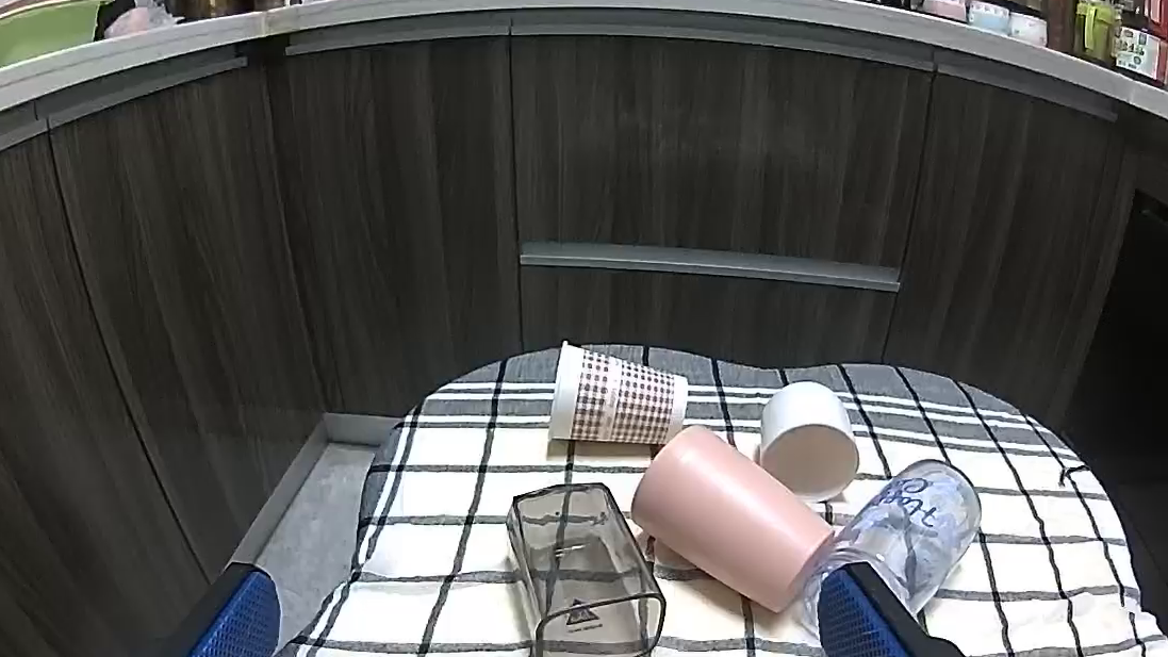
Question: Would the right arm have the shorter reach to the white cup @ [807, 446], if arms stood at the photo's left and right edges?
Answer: yes

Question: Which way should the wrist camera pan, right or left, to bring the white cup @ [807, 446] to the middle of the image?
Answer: right

